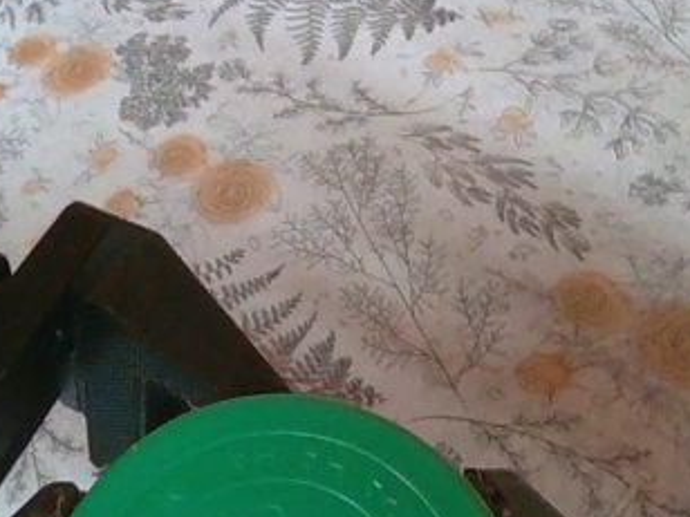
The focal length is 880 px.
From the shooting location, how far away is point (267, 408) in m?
0.084

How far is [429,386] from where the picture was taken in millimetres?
358

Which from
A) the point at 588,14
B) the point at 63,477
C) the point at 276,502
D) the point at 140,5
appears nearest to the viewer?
the point at 276,502

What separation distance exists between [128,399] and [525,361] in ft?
0.824

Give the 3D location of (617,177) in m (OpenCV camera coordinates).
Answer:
(0.122, -0.037, 0.406)

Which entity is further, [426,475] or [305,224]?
[305,224]

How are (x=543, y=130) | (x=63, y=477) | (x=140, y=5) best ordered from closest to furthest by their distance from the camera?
(x=63, y=477), (x=543, y=130), (x=140, y=5)

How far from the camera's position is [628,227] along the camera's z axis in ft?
1.281

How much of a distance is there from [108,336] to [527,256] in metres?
0.282

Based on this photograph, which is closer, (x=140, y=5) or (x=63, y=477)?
(x=63, y=477)

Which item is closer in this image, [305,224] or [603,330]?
[603,330]

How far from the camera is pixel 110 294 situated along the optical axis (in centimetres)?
13.0

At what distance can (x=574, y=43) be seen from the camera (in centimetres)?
45.8

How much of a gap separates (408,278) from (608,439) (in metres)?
0.105

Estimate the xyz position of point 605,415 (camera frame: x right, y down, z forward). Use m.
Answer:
(0.098, 0.059, 0.343)

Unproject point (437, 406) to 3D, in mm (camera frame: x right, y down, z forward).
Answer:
(36, 58, 353)

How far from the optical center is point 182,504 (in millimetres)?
78

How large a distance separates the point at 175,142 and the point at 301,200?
8.3cm

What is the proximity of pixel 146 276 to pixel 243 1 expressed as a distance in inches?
16.46

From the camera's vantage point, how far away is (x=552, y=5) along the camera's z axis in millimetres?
477

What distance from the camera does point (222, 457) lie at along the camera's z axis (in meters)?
0.081

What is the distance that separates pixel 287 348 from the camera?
14.85 inches

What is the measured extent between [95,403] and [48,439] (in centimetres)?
25.3
